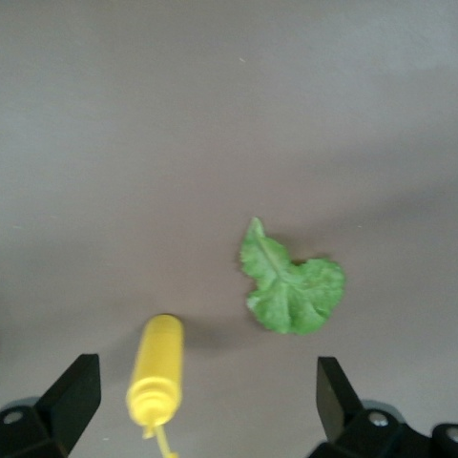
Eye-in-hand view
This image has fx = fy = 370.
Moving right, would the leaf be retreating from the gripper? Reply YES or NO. YES.
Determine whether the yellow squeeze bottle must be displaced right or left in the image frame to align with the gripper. Right.
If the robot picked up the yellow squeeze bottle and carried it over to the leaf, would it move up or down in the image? Up.
